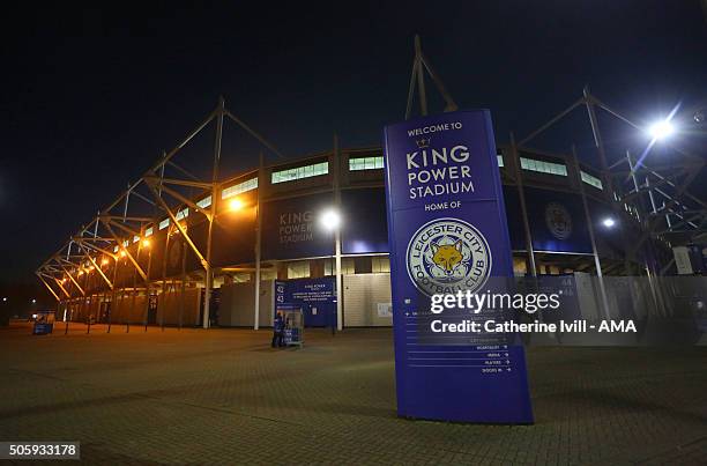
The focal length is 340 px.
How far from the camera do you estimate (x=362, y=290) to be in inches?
1182

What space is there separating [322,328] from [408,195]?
89.5 feet

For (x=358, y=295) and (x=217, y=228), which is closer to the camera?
(x=358, y=295)

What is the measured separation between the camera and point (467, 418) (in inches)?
189

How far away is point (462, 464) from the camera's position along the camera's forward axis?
11.7 feet

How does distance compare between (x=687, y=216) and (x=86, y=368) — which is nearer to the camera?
(x=86, y=368)

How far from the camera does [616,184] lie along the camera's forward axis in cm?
4225

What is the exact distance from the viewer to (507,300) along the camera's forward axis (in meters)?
4.83

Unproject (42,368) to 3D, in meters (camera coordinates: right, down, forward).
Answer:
(-10.15, 4.41, 10.99)

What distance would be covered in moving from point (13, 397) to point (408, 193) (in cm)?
916

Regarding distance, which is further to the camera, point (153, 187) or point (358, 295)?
point (153, 187)

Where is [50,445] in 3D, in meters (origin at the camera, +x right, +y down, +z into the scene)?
(-3.91, 2.74, 4.34)

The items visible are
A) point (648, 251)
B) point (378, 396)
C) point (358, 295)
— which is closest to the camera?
point (378, 396)

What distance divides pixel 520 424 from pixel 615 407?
2.06 m

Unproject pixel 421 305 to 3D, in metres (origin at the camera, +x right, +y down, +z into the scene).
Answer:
(1.04, 1.12, 5.19)

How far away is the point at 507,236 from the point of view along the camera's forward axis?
5.12m

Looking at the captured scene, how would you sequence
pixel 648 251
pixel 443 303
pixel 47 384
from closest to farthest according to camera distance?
pixel 443 303
pixel 47 384
pixel 648 251

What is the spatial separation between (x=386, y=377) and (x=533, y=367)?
453 centimetres

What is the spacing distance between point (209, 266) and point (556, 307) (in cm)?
3133

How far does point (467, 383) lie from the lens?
190 inches

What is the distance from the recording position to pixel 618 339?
59.7 feet

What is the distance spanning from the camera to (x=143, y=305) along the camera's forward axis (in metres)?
52.5

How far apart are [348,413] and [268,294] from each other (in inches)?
1140
